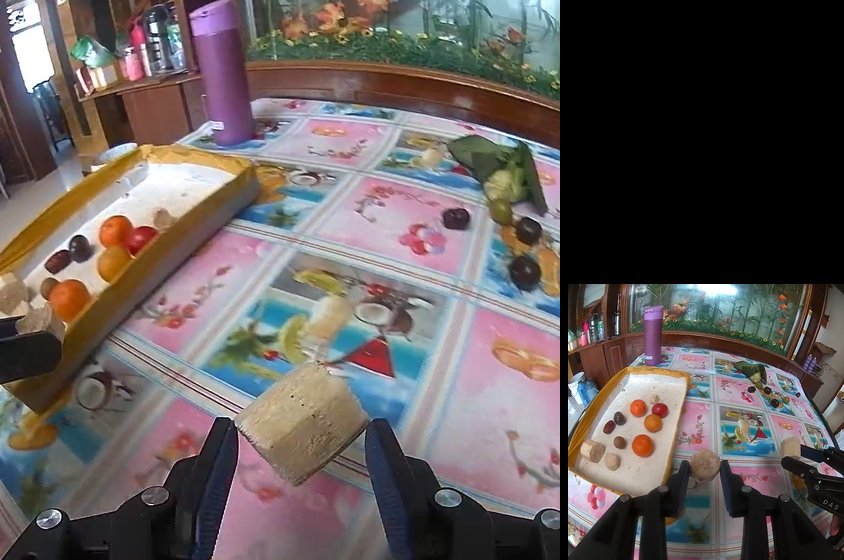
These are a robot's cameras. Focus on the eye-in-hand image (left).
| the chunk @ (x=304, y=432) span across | 37 mm |
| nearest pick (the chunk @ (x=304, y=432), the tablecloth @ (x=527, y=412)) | The chunk |
